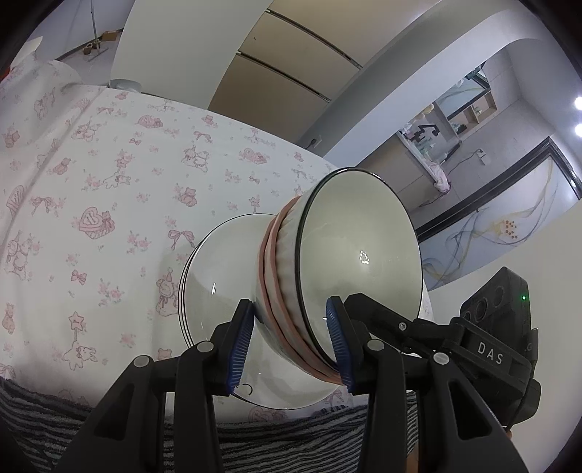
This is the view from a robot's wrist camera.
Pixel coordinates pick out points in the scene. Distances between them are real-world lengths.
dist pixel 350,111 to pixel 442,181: 97 centimetres
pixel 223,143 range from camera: 34 centimetres
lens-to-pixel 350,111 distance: 121 centimetres
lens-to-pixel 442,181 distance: 148 centimetres
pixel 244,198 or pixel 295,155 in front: pixel 244,198
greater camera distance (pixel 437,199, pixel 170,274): pixel 437,199
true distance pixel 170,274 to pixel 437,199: 214 centimetres
